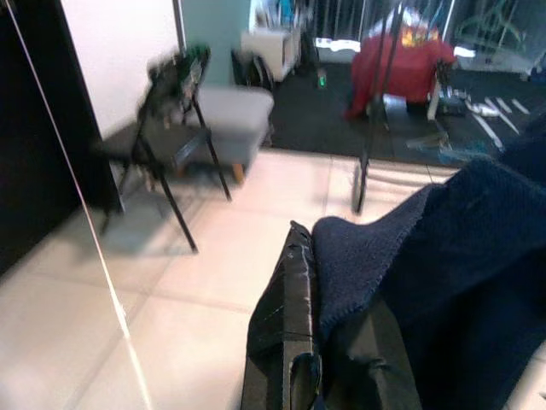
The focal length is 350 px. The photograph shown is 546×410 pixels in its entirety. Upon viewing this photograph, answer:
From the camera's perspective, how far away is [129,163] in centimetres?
117.0

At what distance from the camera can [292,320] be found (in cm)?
6.3

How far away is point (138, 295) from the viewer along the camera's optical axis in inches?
44.87

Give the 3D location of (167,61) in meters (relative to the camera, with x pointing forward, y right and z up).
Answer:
(1.069, -0.335, 0.443)

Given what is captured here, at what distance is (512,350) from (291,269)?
0.216 ft

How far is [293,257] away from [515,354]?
67 mm

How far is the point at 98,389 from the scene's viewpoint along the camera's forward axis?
894 mm

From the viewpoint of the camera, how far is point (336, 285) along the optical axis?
6.8 centimetres

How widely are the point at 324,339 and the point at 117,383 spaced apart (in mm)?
1046

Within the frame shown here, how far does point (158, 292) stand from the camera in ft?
3.777

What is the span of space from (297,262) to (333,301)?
15 mm

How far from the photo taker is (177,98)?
3.905 ft

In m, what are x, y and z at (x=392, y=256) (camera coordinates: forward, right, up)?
(0.067, 0.023, -0.010)

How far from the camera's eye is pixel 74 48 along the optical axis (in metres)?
1.149

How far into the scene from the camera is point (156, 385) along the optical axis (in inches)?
35.56

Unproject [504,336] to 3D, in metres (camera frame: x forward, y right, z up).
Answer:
(0.091, 0.060, -0.034)
